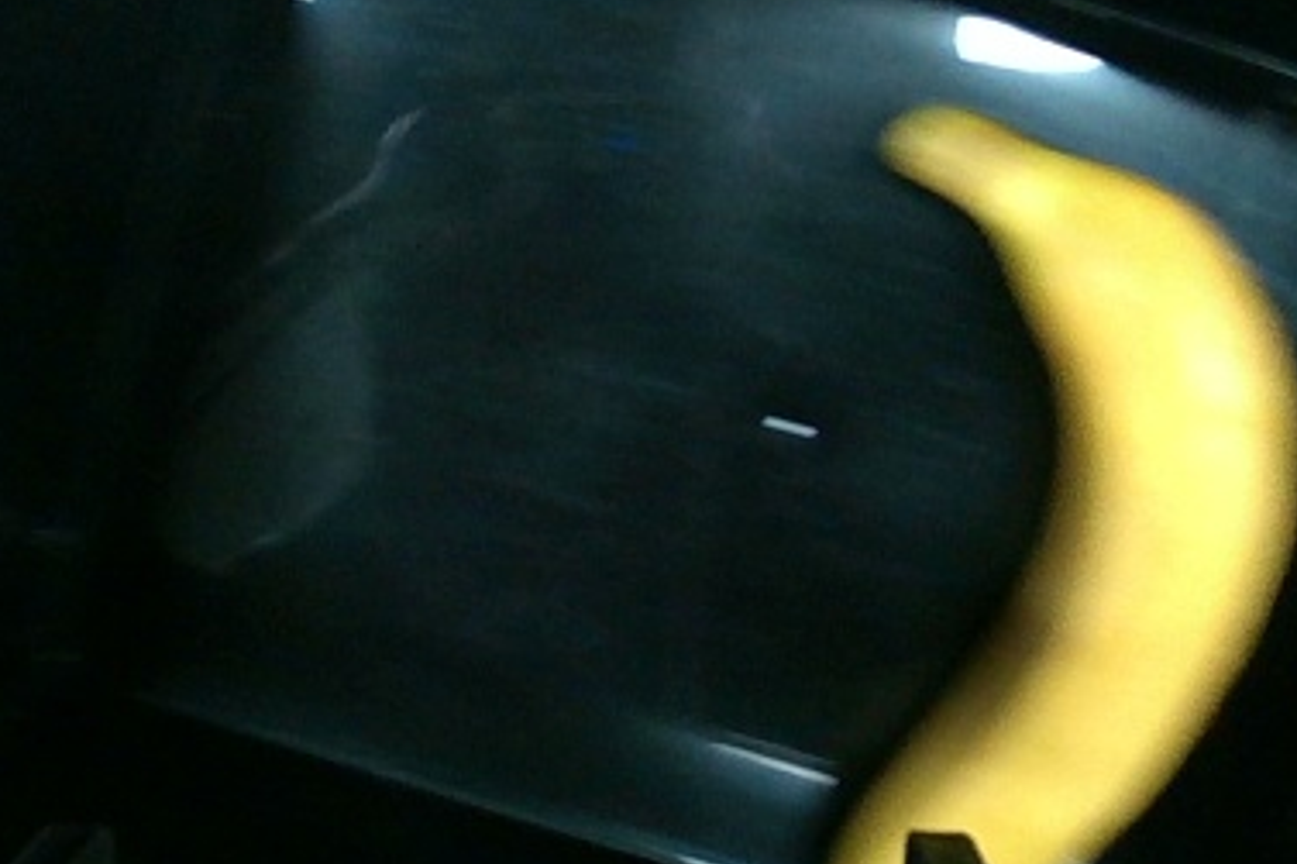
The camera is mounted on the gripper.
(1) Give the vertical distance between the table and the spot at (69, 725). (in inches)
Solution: 0.9 inches
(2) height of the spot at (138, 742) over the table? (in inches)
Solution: 0.7 inches
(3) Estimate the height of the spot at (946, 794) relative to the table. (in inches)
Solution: 1.3 inches
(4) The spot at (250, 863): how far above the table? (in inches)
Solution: 1.9 inches
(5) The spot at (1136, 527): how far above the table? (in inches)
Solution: 1.5 inches
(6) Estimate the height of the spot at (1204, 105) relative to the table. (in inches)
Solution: 0.0 inches
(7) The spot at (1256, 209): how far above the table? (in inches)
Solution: 0.0 inches
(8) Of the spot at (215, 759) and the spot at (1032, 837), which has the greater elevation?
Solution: The spot at (1032, 837)
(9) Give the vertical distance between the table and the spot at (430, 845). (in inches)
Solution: 0.9 inches
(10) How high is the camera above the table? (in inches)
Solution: 11.6 inches
